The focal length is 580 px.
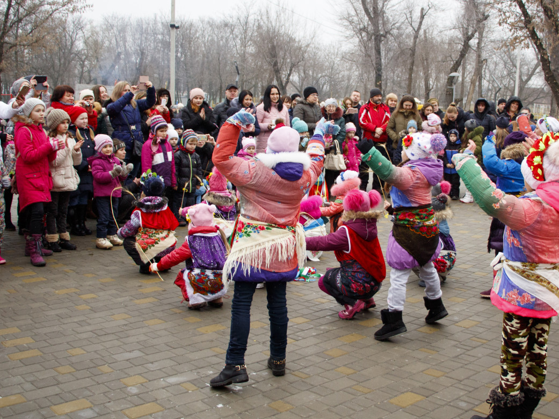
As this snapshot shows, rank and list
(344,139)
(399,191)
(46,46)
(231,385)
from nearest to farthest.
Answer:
(231,385)
(399,191)
(344,139)
(46,46)

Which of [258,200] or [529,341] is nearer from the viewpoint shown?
[529,341]

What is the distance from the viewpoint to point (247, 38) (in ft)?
157

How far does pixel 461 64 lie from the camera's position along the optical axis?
3789 centimetres

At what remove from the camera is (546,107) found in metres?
62.6

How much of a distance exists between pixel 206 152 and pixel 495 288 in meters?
7.62

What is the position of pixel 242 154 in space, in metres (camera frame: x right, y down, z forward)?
(-0.30, -0.46, 4.88)

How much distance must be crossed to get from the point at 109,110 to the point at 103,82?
6485cm

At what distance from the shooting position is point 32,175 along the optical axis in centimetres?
746

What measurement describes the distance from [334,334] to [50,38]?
2333cm

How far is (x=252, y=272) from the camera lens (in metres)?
4.16

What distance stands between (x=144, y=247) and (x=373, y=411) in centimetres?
405

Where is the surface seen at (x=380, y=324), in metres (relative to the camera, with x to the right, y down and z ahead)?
(0.97, 1.11, 5.50)

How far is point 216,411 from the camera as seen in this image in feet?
12.6

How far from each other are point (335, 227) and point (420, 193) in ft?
9.36

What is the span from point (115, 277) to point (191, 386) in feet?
10.2

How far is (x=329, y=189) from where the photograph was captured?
440 inches

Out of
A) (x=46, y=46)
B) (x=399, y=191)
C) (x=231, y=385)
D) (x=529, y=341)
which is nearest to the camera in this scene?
(x=529, y=341)

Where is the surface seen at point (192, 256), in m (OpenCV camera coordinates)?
(-0.87, 0.48, 5.98)

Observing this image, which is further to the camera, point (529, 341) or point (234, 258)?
point (234, 258)

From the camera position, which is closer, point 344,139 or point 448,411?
point 448,411

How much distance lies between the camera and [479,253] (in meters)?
8.29

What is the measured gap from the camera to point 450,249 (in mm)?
6774
